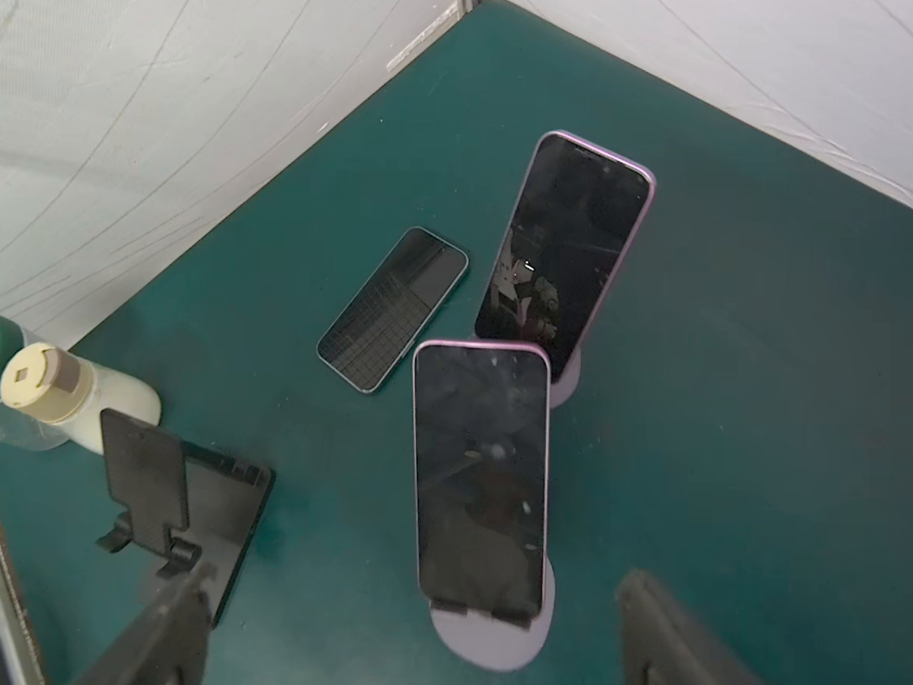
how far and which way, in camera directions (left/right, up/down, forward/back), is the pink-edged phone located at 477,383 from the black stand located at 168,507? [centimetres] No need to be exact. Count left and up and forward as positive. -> (-19, 9, -7)
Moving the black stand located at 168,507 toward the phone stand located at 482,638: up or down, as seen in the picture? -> down
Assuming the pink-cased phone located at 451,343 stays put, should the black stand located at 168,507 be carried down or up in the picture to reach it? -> up
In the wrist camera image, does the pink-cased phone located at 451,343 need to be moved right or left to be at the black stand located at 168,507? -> left
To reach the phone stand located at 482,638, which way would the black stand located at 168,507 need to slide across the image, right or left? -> right
